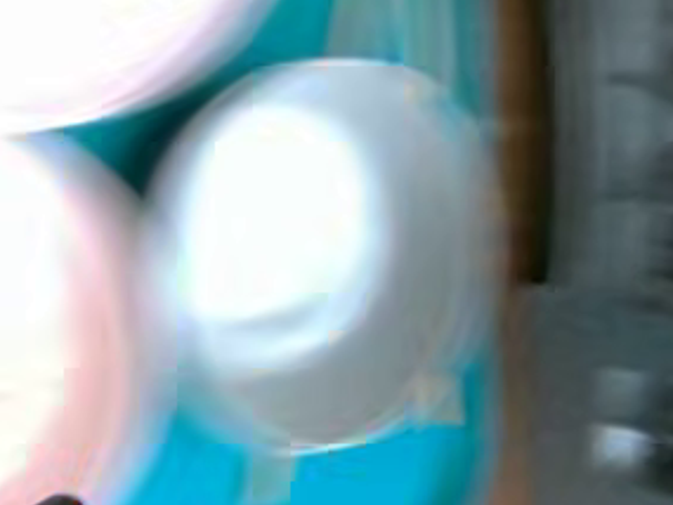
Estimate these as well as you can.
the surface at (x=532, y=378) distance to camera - 0.404 m
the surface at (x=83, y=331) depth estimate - 0.213 m
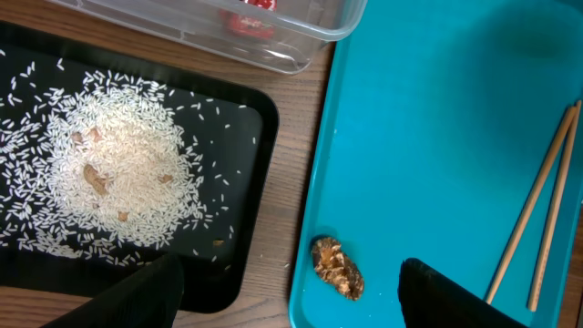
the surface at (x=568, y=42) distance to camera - 0.322 m
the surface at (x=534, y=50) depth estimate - 0.316 m
